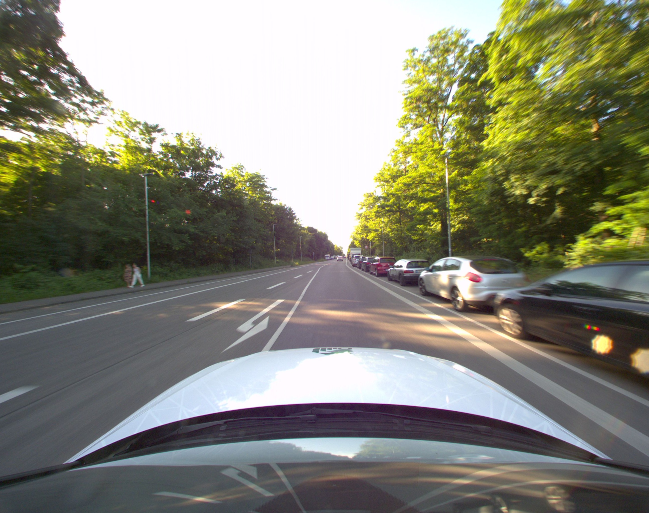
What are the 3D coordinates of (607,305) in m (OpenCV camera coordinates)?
(3.31, 0.59, 2.89)

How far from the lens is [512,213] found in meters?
15.7

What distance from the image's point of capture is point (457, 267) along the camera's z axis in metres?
6.97

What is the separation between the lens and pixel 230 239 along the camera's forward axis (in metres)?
29.5

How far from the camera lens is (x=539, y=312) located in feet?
12.5

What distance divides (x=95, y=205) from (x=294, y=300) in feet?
65.6

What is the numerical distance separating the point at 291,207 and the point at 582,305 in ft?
199

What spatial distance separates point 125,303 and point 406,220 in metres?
32.9

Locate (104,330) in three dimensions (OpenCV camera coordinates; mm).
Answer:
(-5162, 1699, 5586)

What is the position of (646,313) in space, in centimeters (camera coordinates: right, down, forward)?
(333, 61, 254)

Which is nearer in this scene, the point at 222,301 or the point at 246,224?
the point at 222,301

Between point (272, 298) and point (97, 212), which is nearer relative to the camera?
point (272, 298)

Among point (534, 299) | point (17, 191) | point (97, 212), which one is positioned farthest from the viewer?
point (17, 191)

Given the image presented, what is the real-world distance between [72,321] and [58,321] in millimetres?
653

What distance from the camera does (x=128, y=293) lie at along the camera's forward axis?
14.2 m

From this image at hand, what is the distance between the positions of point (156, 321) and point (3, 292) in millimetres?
12471

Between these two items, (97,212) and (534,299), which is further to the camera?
(97,212)

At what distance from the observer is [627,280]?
2.86 m

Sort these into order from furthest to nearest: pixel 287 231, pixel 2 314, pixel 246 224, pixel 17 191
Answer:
pixel 287 231, pixel 246 224, pixel 17 191, pixel 2 314

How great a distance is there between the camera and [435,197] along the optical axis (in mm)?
19241

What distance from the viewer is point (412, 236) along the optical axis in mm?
29947

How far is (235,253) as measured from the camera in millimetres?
34507

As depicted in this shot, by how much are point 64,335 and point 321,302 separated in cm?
618
